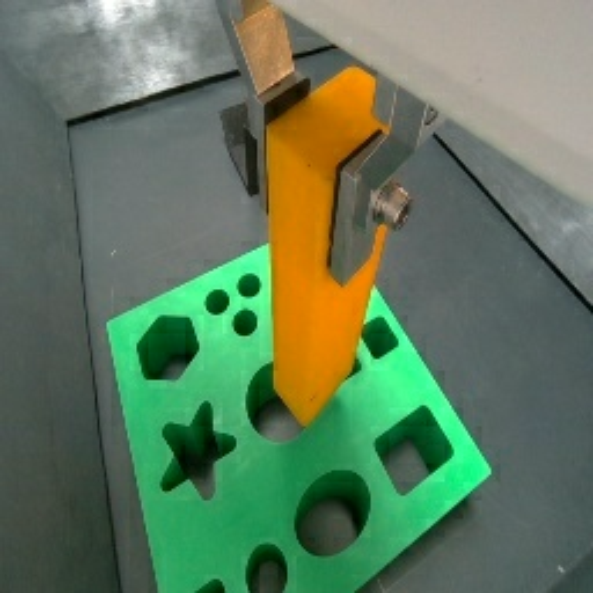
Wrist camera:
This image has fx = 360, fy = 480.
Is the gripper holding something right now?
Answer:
Yes, the gripper is holding an orange-yellow block.
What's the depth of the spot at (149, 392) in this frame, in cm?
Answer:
28.8 cm
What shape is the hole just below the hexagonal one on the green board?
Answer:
A five-pointed star.
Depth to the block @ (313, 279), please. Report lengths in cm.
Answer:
14.4 cm
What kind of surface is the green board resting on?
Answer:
It is resting on a flat, dark grey surface.
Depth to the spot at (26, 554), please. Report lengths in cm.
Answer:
23.1 cm
